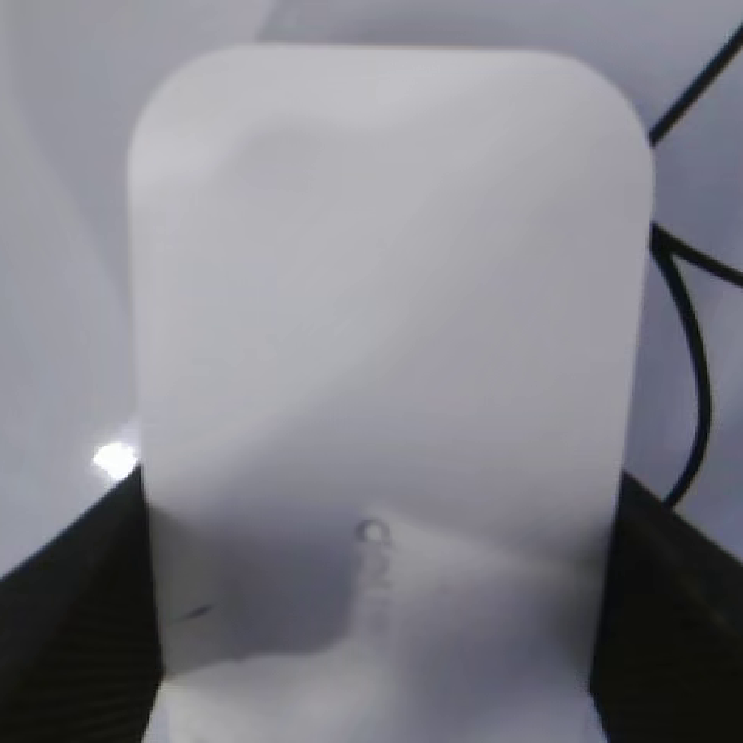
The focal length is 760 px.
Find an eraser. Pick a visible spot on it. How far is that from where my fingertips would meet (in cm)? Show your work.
Where the fingertips would meet: at (372, 502), depth: about 12.1 cm
Eraser: at (384, 310), depth: about 9.0 cm
Ahead = object depth - fingertip depth = 9.0 - 12.1 = -3.1 cm
Right of the fingertips: about 0.2 cm
Down from the fingertips: about -2.9 cm
Distance = sqrt(ahead^2 + right^2 + down^2) = sqrt((-3.1)^2 + 0.2^2 + (-2.9)^2) = 4.2 cm
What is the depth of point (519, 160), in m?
0.085
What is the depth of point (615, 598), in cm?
9.7
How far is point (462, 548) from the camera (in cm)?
9.7
